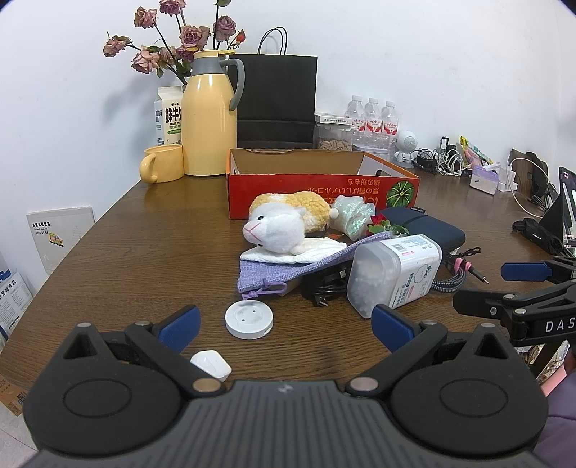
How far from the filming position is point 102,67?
612 mm

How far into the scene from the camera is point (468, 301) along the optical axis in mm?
156

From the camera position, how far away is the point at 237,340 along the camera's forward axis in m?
0.21

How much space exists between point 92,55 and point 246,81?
1.977ft

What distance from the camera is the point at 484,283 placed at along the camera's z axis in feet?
0.92

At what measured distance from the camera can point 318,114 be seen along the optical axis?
0.72 meters

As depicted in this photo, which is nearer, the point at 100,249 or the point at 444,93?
the point at 100,249

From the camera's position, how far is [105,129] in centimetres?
72.1

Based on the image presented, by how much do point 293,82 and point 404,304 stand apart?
662 mm

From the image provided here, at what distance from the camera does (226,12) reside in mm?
606

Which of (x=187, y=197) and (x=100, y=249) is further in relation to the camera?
(x=187, y=197)

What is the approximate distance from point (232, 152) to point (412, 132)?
0.66m

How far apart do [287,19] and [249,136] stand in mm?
428

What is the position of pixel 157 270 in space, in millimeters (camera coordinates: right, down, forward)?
(-147, 34, 282)

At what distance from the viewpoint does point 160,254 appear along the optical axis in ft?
1.02

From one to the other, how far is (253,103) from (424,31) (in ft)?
2.40

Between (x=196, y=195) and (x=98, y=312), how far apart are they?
326 mm

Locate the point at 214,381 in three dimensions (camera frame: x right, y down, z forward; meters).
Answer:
(-0.019, 0.036, 0.061)

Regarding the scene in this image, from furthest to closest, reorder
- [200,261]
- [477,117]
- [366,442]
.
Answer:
[477,117] → [200,261] → [366,442]

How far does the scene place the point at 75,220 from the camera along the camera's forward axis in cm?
84.0

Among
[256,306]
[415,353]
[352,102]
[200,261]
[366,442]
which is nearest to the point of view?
[366,442]

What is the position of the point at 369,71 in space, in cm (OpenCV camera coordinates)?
(28.3, -57.7, 75.5)

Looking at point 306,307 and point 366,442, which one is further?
point 306,307
